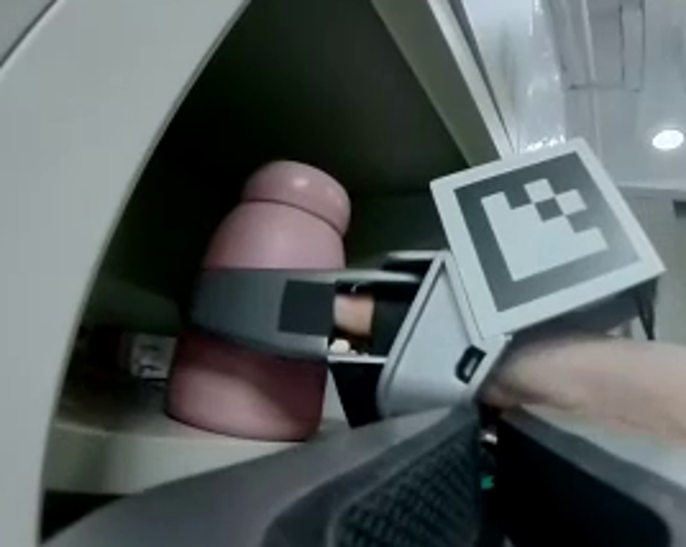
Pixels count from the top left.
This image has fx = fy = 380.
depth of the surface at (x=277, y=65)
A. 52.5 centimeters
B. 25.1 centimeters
B

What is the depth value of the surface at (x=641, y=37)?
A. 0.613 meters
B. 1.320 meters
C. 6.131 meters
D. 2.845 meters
D

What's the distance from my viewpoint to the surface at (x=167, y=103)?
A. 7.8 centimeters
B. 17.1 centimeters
A

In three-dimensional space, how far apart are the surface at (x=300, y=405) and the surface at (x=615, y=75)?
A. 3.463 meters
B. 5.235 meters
B

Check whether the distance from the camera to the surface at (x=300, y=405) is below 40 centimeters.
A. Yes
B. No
A

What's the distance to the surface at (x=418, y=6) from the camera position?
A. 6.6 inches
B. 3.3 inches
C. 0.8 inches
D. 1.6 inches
A

